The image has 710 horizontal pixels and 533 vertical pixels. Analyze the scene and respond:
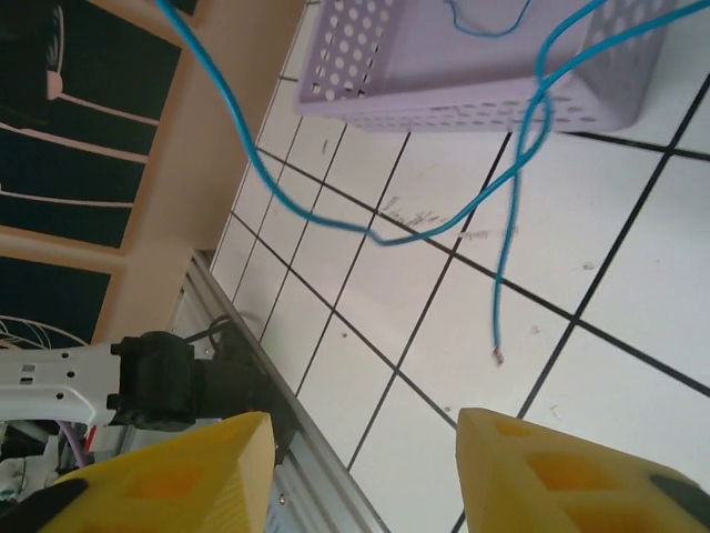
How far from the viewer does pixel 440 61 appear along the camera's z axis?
361 millimetres

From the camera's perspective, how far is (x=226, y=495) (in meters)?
0.066

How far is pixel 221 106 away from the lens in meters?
0.655

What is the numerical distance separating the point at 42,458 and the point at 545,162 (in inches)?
54.98

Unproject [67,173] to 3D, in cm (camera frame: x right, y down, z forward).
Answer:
(-39.0, -13.2, 58.9)

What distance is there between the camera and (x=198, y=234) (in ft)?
2.358

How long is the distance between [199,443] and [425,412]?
0.850 ft

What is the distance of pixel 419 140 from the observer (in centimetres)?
36.9

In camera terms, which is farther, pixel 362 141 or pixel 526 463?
pixel 362 141

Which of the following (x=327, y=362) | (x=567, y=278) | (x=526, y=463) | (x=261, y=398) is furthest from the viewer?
(x=261, y=398)

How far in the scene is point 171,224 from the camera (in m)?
0.690

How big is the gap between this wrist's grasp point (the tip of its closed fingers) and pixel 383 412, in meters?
0.262

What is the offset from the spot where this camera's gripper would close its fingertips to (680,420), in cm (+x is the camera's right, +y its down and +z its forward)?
(14.9, 3.5, 10.8)

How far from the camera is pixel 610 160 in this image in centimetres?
24.6

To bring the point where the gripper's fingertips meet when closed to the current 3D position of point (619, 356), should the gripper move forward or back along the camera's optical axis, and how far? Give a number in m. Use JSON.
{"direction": "forward", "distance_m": 0.132}

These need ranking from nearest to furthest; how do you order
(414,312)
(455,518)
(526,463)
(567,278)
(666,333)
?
(526,463)
(666,333)
(567,278)
(455,518)
(414,312)

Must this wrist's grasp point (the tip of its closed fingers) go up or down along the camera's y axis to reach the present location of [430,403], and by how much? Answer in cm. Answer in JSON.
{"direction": "down", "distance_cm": 5.9}

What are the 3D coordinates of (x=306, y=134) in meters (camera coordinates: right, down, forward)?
(-0.056, -0.160, 0.515)

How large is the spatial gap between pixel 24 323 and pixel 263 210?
406 millimetres

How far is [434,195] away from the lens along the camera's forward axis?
1.126 ft

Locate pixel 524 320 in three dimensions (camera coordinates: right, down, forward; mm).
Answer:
(104, 30, 268)

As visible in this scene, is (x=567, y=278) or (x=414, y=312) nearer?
(x=567, y=278)

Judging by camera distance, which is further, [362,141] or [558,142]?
[362,141]

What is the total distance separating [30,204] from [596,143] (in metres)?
0.663

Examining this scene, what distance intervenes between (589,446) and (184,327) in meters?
0.703

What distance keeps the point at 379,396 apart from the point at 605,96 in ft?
0.828

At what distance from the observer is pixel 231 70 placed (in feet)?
2.092
